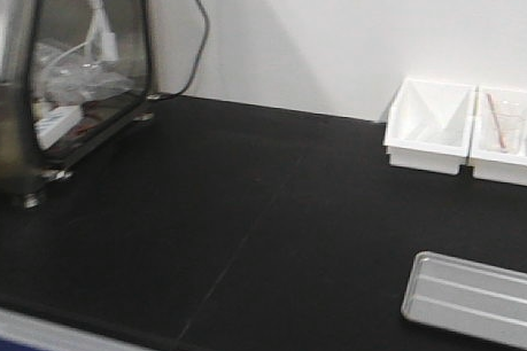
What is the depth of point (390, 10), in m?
1.22
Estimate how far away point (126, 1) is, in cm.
139.1
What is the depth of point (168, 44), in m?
1.42
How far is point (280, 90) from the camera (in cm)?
137.7
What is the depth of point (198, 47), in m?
1.41
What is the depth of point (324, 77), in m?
1.33
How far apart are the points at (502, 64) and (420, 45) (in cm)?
17.5
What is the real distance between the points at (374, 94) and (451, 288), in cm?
59.4
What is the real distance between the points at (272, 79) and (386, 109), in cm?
28.7
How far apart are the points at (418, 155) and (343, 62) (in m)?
0.32
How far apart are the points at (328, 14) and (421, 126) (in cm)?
32.8
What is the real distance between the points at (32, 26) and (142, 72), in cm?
56.2
